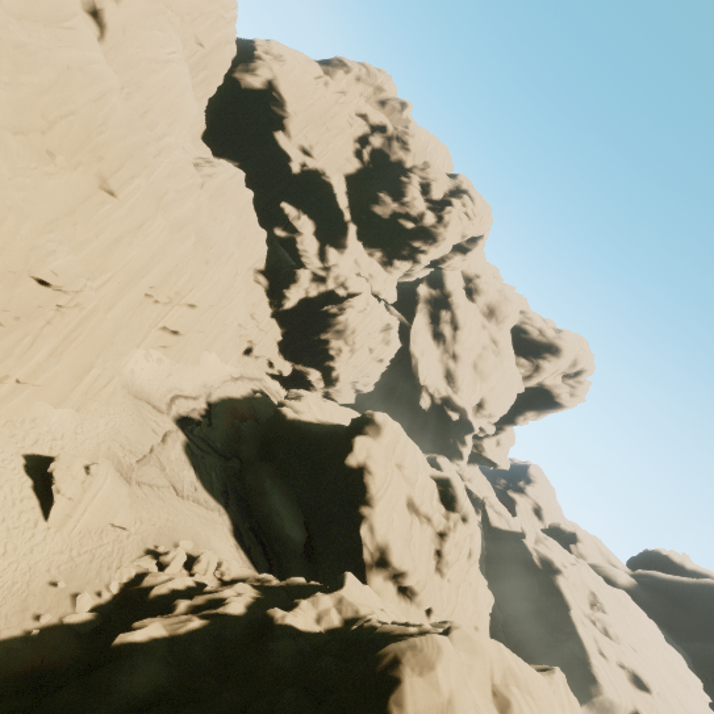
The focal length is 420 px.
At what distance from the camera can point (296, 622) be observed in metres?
15.4

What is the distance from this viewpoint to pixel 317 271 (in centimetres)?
5127

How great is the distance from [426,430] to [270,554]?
144 ft

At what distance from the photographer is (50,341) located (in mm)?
20168

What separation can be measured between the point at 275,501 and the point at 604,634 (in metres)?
46.2

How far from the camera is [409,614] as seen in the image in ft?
91.7

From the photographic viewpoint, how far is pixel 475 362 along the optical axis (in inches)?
2935

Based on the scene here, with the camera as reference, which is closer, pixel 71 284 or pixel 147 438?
pixel 71 284

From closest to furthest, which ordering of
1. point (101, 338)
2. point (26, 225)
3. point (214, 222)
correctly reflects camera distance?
point (26, 225), point (101, 338), point (214, 222)

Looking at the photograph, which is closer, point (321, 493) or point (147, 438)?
point (147, 438)

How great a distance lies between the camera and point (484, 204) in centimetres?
6233

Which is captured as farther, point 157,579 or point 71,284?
point 71,284

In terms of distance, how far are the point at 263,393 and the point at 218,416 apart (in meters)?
12.6

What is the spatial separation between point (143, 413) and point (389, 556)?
717 inches

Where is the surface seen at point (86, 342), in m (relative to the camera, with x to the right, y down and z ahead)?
(-15.16, -0.85, 22.68)

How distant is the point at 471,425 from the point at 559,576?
21626 millimetres

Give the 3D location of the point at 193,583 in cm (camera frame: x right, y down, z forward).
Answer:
(-711, 976, 1843)

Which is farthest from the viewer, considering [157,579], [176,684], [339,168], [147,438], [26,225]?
[339,168]

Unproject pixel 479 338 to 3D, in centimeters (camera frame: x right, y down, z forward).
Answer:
(2182, -354, 7696)

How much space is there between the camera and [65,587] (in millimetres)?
15627

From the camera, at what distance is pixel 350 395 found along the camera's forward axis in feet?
209

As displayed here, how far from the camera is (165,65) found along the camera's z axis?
101ft

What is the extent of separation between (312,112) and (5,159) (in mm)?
44480
